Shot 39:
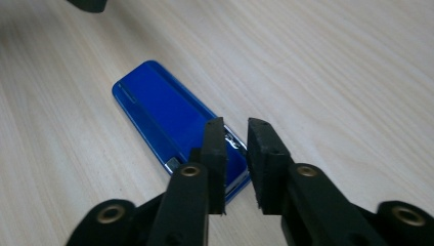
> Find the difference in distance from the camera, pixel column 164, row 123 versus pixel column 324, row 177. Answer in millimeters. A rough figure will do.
104 mm
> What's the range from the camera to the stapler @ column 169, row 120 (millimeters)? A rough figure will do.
174 mm
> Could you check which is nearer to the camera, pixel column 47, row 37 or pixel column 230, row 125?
pixel column 230, row 125
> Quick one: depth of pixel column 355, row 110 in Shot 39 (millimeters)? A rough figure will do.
189 mm
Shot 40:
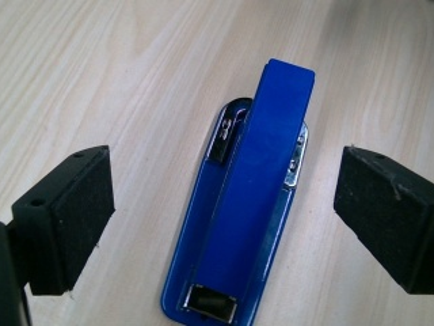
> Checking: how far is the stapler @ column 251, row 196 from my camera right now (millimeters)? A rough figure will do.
131 mm
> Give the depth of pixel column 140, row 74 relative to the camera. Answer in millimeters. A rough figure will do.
201 mm
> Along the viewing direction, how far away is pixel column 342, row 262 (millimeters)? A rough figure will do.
168 mm
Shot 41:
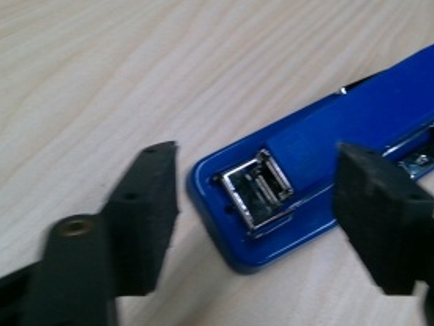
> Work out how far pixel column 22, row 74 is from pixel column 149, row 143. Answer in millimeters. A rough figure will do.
65 mm
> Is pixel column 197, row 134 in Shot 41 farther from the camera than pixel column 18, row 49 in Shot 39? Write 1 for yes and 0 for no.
0
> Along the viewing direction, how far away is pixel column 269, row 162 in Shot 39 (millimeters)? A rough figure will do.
77 mm
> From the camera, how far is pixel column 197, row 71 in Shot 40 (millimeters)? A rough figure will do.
205 mm
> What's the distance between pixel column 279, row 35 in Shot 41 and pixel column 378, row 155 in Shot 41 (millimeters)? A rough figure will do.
126 mm
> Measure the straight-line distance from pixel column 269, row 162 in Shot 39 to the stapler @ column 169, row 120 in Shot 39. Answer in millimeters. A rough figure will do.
113 mm
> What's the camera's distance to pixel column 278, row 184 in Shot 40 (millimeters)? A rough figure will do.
131 mm
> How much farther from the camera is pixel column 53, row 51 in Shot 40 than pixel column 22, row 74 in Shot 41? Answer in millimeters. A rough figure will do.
49 mm
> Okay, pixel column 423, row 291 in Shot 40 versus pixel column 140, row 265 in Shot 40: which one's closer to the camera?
pixel column 423, row 291 in Shot 40
